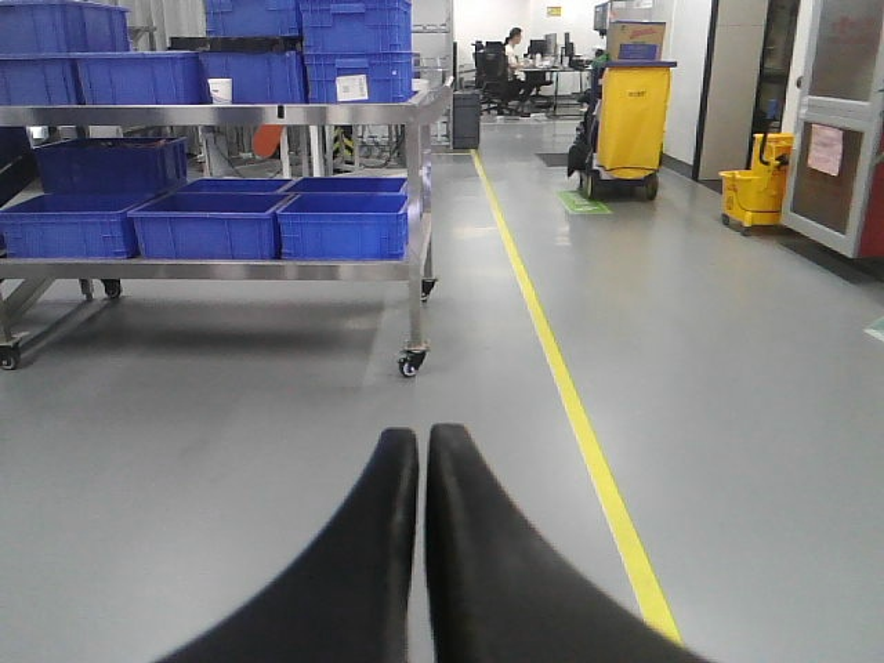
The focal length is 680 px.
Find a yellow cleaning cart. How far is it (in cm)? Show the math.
Position in the image: (753, 192)
Opposite edges: (721, 176), (785, 187)
Apparent span = √((785 - 721)² + (187 - 176)²) = 65 px
Physical span ≈ 38.9 cm
Distance = focal length × physical span / apparent span = 680 × 38.9 / 65 = 407.0 cm
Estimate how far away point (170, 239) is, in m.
2.19
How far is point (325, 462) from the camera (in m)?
1.81
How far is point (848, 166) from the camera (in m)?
3.10
